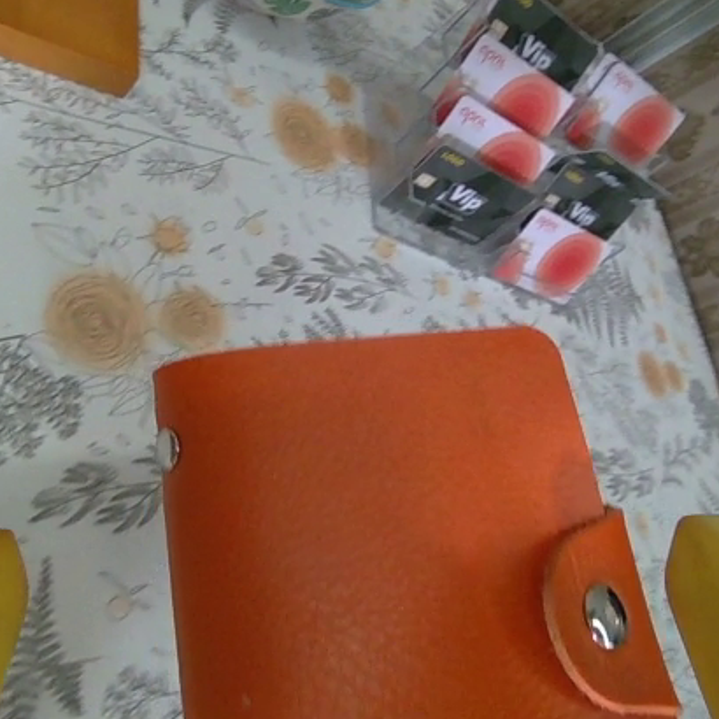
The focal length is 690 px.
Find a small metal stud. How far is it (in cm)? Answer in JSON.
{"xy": [604, 611], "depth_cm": 10.7}
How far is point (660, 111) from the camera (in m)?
0.458
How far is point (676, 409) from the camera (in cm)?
57.1
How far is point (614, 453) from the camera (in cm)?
47.9
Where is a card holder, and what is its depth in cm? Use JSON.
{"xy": [402, 555], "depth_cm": 10.4}
